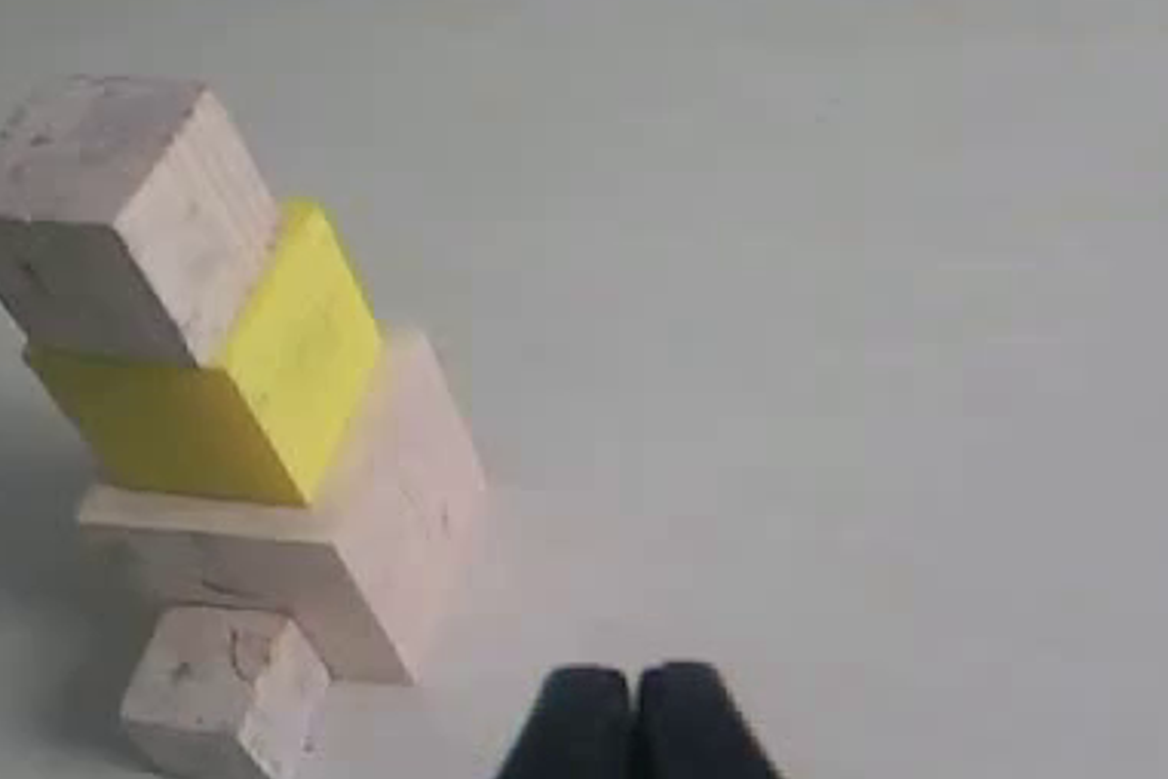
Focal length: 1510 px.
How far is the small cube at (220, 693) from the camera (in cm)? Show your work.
Real span ~ 5.3 cm
Edge pixels: (140, 667), (312, 724)
Apparent span = sqrt((312 - 140)**2 + (724 - 667)**2) = 181 px
Distance = focal length * real span / apparent span = 1510 * 5.3 / 181 = 44.2 cm
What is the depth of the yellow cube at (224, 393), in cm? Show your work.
Real span ~ 8.3 cm
Edge pixels: (100, 462), (369, 314)
Apparent span = sqrt((369 - 100)**2 + (462 - 314)**2) = 307 px
Distance = focal length * real span / apparent span = 1510 * 8.3 / 307 = 40.8 cm
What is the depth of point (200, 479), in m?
0.409
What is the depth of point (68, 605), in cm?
50.9
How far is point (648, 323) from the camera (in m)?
0.537
